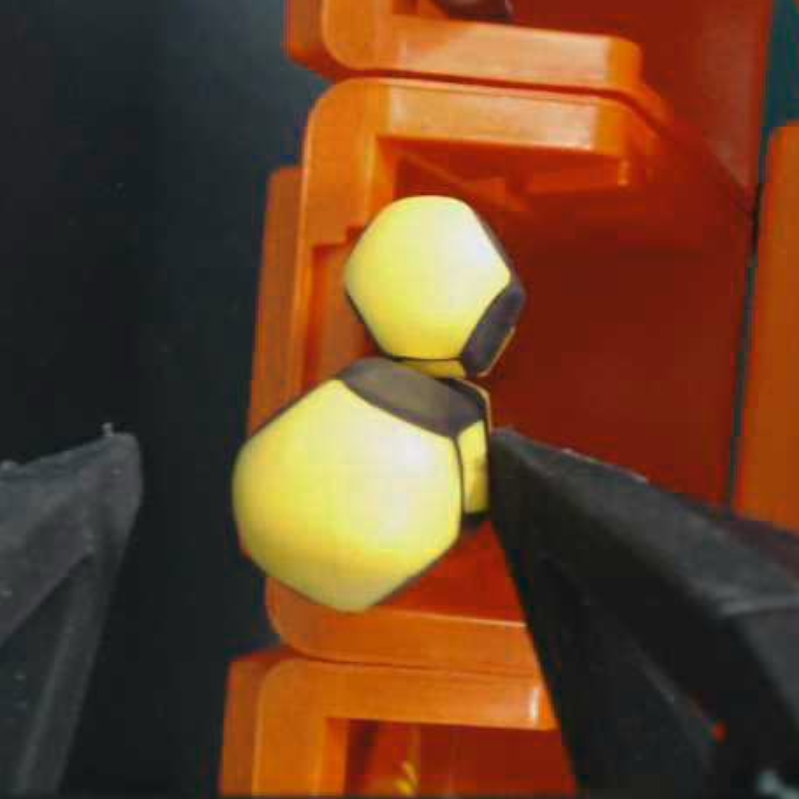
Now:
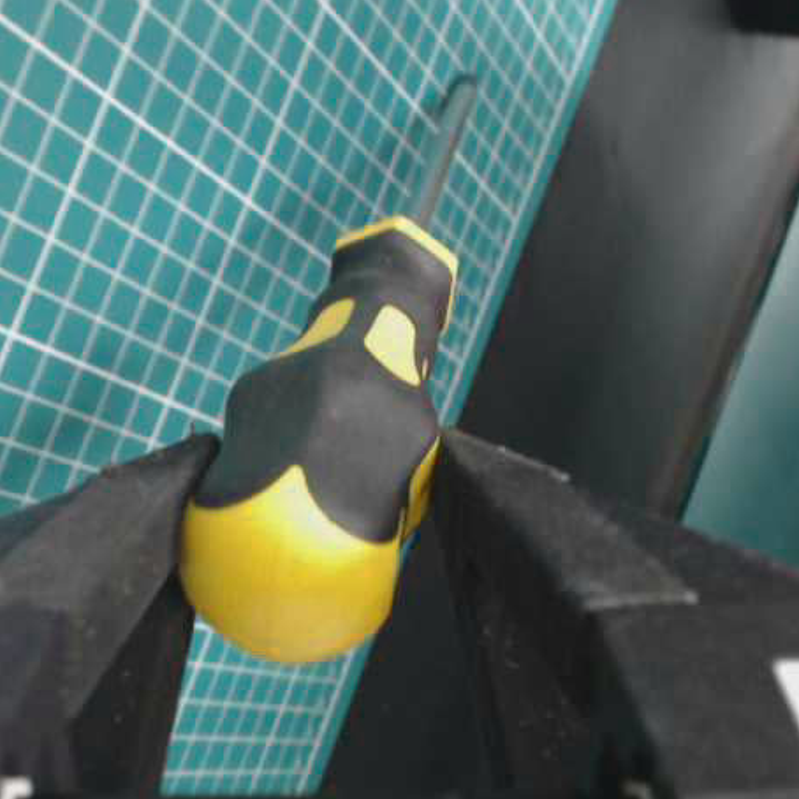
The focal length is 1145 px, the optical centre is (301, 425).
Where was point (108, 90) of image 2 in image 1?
out of view
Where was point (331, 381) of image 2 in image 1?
moved
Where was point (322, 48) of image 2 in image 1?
out of view
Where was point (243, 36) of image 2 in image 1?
out of view
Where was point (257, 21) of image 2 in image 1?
out of view
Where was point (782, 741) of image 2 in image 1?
on the gripper
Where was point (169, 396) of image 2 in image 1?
out of view
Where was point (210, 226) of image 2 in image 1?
out of view
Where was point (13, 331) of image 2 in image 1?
out of view
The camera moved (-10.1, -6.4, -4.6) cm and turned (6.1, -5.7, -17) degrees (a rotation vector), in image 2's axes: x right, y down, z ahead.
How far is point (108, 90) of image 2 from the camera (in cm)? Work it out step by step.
Same point in image 1: out of view, so can't triangulate
Estimated depth ≈ 20.7 cm
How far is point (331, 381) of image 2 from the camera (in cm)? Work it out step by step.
Same point in image 1: it moved, so can't triangulate
Estimated depth ≈ 13.7 cm
